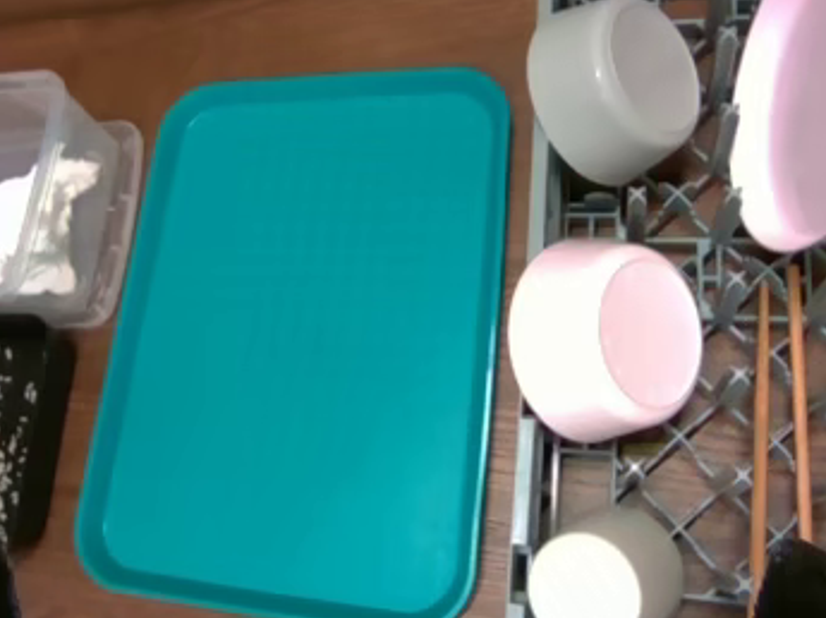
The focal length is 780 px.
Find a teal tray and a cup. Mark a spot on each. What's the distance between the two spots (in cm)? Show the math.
Teal tray: at (286, 463), depth: about 55.8 cm
Cup: at (611, 58), depth: about 43.7 cm
Offset across the image: about 32.3 cm
Depth offset = 55.8 - 43.7 = 12.1 cm
Total distance = sqrt(offset across the image^2 + depth offset^2) = sqrt(32.3^2 + 12.1^2) = 34.5 cm
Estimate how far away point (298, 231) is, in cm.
61.5
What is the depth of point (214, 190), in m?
0.650
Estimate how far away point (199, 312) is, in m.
0.618
